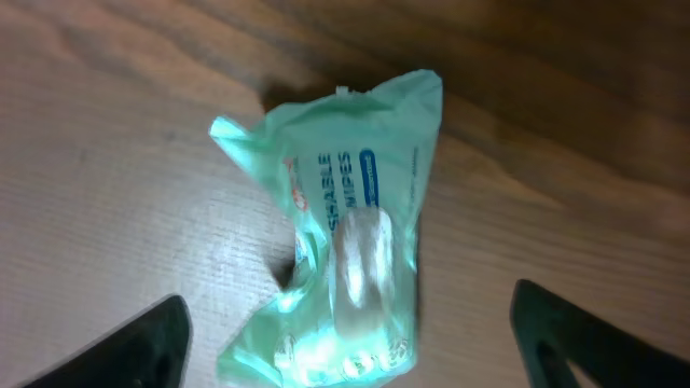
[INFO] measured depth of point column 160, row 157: 141 millimeters
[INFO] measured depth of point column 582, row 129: 136 millimeters
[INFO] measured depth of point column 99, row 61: 133 millimeters
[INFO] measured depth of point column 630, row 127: 136 millimeters
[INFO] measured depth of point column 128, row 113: 137 millimeters
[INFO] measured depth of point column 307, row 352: 121 millimeters
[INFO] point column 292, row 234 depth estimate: 147 millimeters
